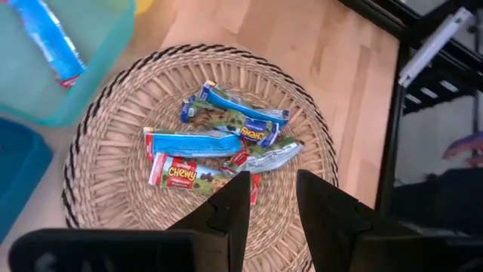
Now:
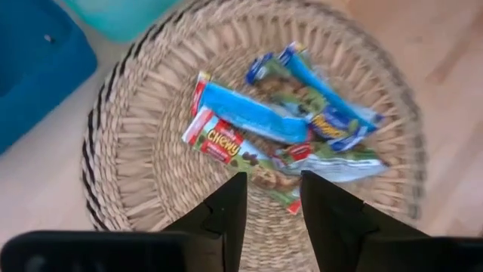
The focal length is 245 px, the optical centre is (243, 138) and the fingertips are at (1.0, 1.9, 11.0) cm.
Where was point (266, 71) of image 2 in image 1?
[194, 109]
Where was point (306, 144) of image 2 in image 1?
[242, 151]
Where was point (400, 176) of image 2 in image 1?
[317, 146]
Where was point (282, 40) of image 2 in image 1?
[197, 80]
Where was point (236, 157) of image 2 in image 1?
[196, 180]
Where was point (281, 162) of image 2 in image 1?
[230, 170]
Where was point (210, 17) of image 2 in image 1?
[135, 81]
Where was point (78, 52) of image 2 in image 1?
[40, 152]
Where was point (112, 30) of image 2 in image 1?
[61, 122]
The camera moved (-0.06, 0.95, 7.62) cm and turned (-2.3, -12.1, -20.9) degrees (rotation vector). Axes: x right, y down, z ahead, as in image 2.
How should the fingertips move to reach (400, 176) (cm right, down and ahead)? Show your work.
Same point in image 1: (317, 146)
Lens distortion: small, but there's too little parallax to triangulate reliably
Depth by eye ≈ 29.1 cm
Right of the camera ≈ 18.8 cm
Down from the camera ≈ 4.5 cm
Offset = (right, down, depth) - fingertips = (18.8, 4.5, 29.1) - (1.0, 1.9, 11.0) = (17.8, 2.6, 18.1) cm
Would closing now pinch that exact spot? no
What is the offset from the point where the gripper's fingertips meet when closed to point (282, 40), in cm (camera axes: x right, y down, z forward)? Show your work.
Same point in image 1: (197, 80)
Lens distortion: small
Without the rotation = (197, 80) rotated by (2.3, 12.1, 20.9) degrees = (273, 67)
Parallax in y = 67 - 40 = 27 px
Pixels from centre = 67 - 138 = -71 px
Depth = (focal length · move down - pixels from centre · move ahead) / parallax = (245 · 0.95 - (-71) · 7.62) / 27 = (232.75 - (-541.02)) / 27 = 773.77 / 27 = 28.7 cm
Right of the camera = (x - centre x) · depth / focal length = (282 - 243) · 28.7 / 245 = 4.6 cm
Down from the camera = (y - centre y) · depth / focal length = (40 - 138) · 28.7 / 245 = -11.5 cm
Offset = (right, down, depth) - fingertips = (4.6, -11.5, 28.7) - (1.0, 1.9, 11.0) = (3.6, -13.4, 17.7) cm
Would closing now pinch that exact spot? no
